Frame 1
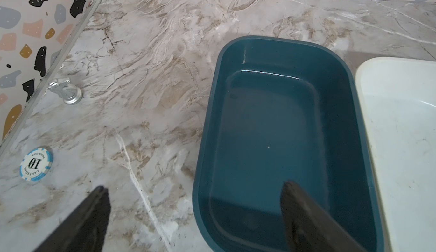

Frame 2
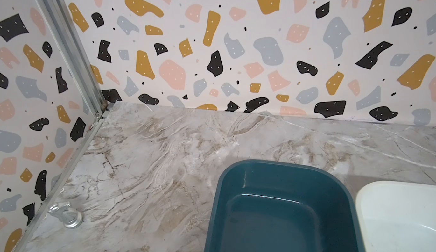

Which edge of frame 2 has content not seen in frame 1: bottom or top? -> top
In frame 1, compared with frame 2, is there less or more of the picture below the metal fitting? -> more
